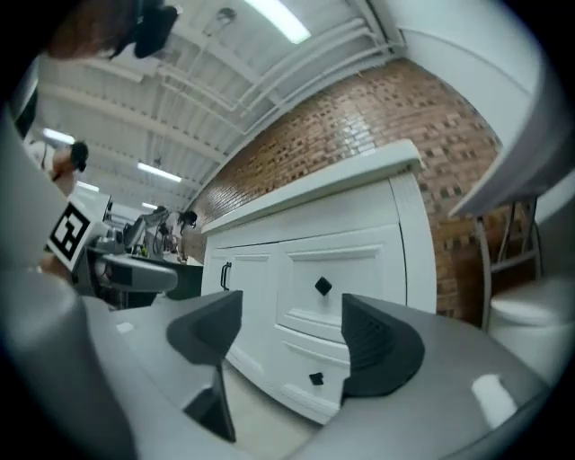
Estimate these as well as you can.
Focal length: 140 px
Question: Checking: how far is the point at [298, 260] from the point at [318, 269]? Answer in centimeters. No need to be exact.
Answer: 6 cm.

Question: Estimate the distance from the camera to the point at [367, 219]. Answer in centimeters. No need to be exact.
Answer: 24 cm.

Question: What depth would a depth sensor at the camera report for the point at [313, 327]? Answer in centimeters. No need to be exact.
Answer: 25 cm.

